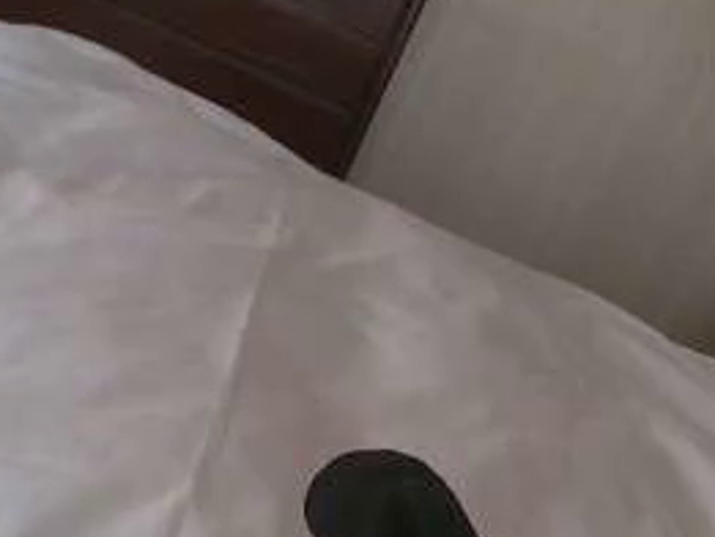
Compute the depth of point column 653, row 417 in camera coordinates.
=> The depth is 0.98 meters.
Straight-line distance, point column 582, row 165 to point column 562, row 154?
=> I get 0.07 meters.
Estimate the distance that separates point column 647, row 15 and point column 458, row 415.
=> Looks like 2.66 meters.
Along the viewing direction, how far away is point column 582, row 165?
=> It's roughly 3.29 meters from the lens.
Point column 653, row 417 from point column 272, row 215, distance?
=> Around 0.39 meters.
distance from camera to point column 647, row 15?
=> Roughly 3.16 meters from the viewpoint.
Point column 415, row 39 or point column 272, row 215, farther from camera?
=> point column 415, row 39
